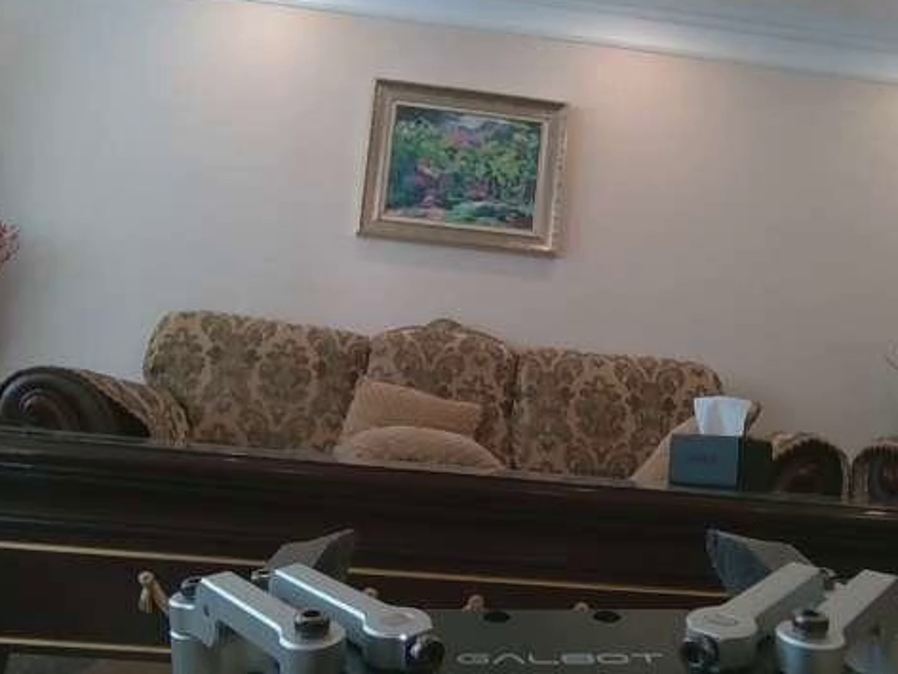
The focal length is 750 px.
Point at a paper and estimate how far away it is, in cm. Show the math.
Pixel: (720, 416)
Opposite edges: (695, 416), (746, 416)
Span in the image = 746 - 695 = 51 px
Real span: about 8.7 cm
Depth = focal length * real span / span in the image = 750 * 8.7 / 51 = 127.9 cm
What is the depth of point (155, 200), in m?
2.916
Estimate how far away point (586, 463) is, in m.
2.521
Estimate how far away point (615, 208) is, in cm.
308.2
